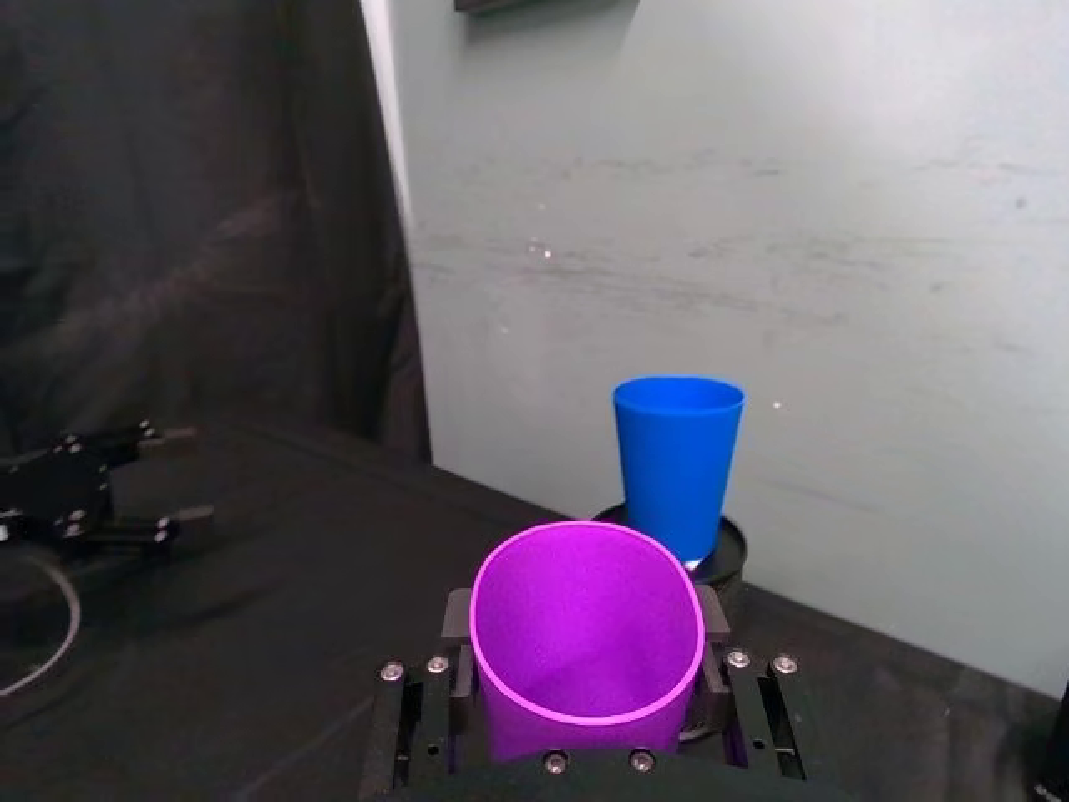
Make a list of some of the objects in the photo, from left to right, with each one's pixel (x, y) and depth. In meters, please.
1. blue cup: [677, 435]; 0.295 m
2. black round container: [722, 570]; 0.316 m

